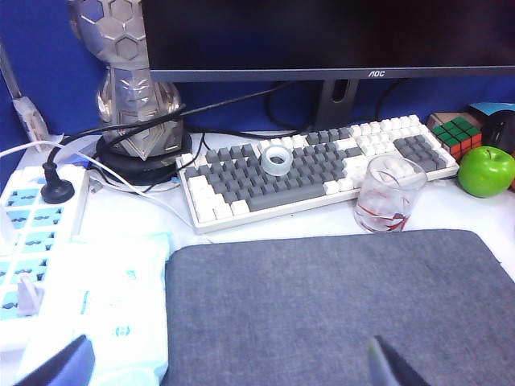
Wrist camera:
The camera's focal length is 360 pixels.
How far does the power strip @ x=45, y=225 sit to either side of the jaws? Measure in inches. Roughly is fine. Answer: Left by 10 inches.
Are the gripper fingertips closer than 30 inches to the keyboard @ x=229, y=190? Answer: Yes.
Determine the axial distance between the fingertips and the power strip @ x=45, y=225. Measure in inches. Roughly is fine. Answer: 12 inches.
